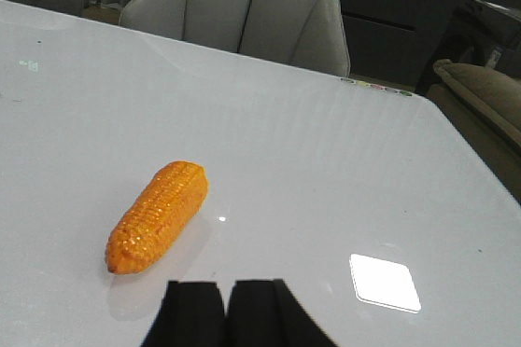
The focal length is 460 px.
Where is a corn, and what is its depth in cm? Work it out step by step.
Location: (152, 224)
Edges: (134, 202), (177, 235)
Apparent size = sqrt((177 - 134)**2 + (235 - 202)**2) = 54 px
Physical size ~ 4.1 cm
Distance from the camera = focal length * physical size / apparent size = 460 * 4.1 / 54 = 34.9 cm
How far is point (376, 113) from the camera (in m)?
0.74
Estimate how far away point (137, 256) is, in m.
0.31
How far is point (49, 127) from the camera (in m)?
0.49
